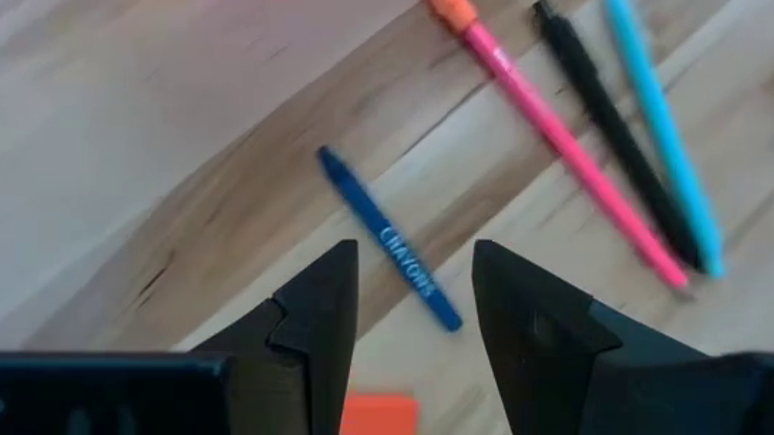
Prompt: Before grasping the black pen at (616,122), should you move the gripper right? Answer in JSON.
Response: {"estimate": true}

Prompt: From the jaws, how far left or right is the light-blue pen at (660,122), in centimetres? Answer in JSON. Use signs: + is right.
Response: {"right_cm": 11.6}

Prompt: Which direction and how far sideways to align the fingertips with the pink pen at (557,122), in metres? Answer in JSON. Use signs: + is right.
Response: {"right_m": 0.064}

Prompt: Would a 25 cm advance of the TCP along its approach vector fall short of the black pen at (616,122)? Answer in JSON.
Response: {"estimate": false}

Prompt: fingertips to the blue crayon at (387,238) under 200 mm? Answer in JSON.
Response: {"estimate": true}

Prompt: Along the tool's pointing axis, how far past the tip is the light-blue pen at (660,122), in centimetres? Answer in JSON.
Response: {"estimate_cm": 10.9}

